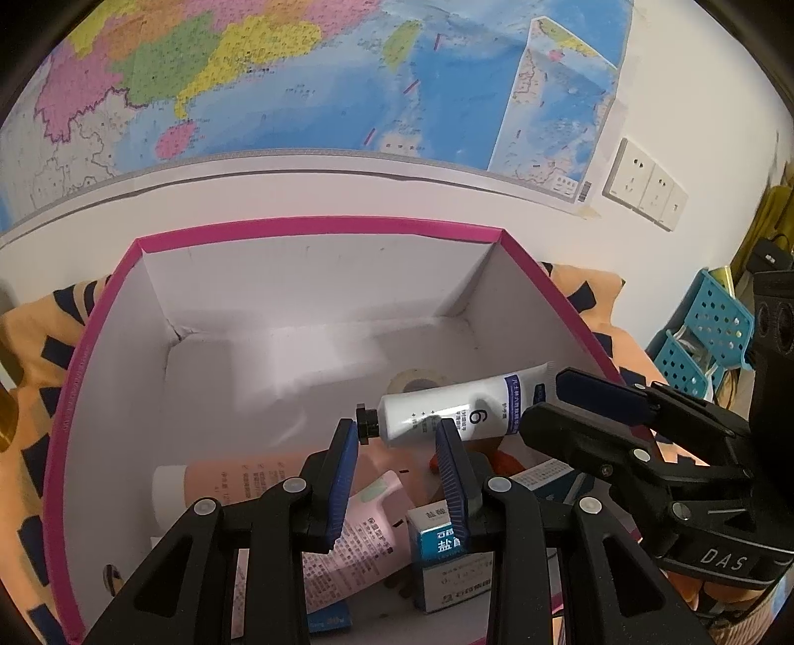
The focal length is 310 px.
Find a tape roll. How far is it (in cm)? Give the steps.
Position in the image: (412, 379)
Endpoints: (389, 383), (444, 376)
Size in pixels = √((444 - 389)² + (383 - 376)²) = 55 px
Actual size ≈ 4.6 cm
Distance = focal length × actual size / size in pixels = 310 × 4.6 / 55 = 25.9 cm
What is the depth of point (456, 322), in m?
0.301
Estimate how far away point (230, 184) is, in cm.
19.3
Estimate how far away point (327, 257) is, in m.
0.214
